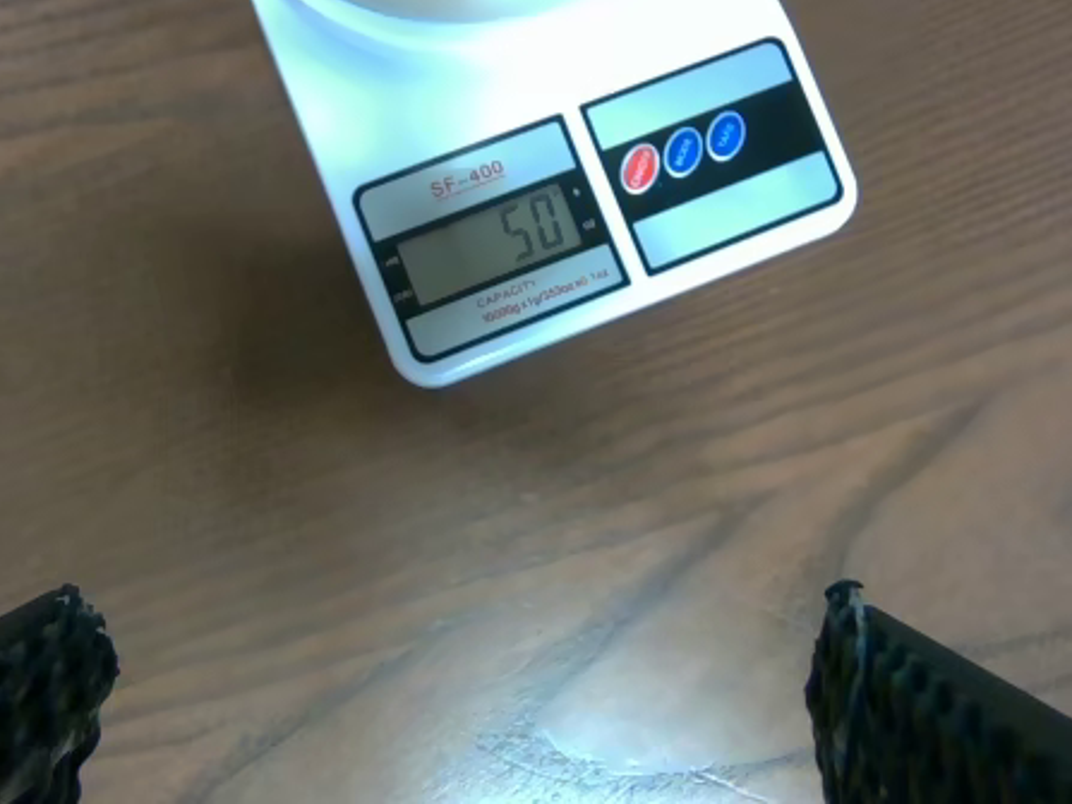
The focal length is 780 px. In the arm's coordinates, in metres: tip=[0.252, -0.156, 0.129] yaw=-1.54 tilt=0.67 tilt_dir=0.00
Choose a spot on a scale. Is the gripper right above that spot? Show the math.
Scale: at (701, 37)
Spot straight below the gripper: (446, 585)
Gap right in the picture: about 0.076 m
Gap up in the picture: about 0.166 m
Picture right, in the arm's axes = (cos(yaw), sin(yaw)) = (cos(-1.54), sin(-1.54)) = (0.031, -1.000)
Picture up, in the arm's axes = (-sin(yaw), cos(yaw)) = (1.000, 0.031)
Move = gap right * picture right + gap up * picture up = 0.076 * (0.031, -1.000) + 0.166 * (1.000, 0.031) = (0.168, -0.071) m
Target = tip + move = (0.252, -0.156) + (0.168, -0.071) = (0.420, -0.227) m
Length of the move = sqrt(0.168^2 + (-0.071)^2) = 0.182 m
Lined up (within 0.02 m)? 0.182 >= 0.02, so no
